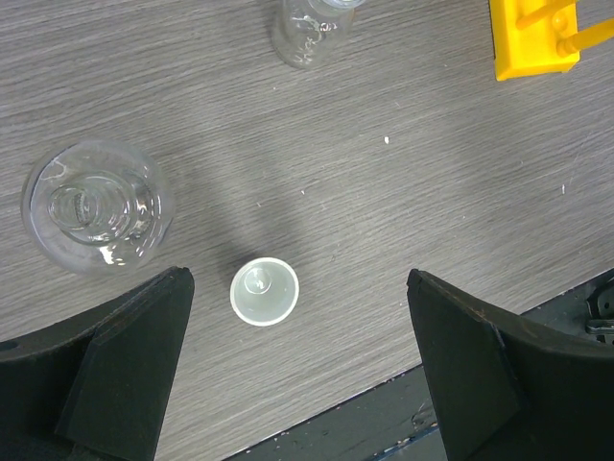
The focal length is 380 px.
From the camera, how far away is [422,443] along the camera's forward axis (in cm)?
32.8

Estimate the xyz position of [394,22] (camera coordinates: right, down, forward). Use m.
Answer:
(0.069, -0.166, 0.295)

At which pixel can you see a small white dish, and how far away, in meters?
[264,291], 0.261 meters

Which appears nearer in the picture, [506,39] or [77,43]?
[77,43]

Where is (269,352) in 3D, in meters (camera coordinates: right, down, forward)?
(-0.030, 0.092, 0.289)

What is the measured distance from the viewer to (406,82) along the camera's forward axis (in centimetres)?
30.1

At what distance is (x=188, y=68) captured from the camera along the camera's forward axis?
0.848 feet

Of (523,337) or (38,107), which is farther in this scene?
(38,107)

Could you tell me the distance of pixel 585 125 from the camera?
35.2cm

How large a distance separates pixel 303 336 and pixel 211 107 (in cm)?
18.4

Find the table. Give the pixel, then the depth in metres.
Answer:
(432, 173), 0.314 metres

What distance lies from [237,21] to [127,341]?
0.804ft

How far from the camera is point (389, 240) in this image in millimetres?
308

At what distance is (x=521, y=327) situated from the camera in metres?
0.09

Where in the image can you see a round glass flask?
[96, 206]

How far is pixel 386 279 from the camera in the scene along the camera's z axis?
31.0cm

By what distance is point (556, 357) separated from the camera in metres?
0.06

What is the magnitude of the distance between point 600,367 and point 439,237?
27.5 centimetres

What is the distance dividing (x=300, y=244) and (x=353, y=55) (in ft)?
0.49

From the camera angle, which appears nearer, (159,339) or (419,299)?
(159,339)
